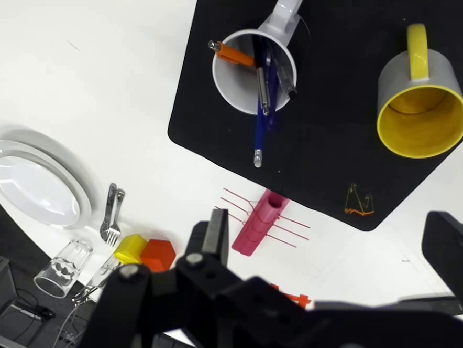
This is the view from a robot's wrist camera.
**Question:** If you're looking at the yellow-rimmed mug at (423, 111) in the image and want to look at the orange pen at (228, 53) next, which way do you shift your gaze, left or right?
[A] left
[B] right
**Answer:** [A]

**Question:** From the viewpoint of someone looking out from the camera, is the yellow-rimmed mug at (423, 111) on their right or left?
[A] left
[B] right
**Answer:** [B]

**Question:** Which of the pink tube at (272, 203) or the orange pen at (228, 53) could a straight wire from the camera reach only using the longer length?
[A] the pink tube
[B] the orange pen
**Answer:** [A]

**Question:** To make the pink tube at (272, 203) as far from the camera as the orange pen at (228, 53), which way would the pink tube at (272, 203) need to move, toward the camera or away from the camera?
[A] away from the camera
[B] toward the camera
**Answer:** [B]

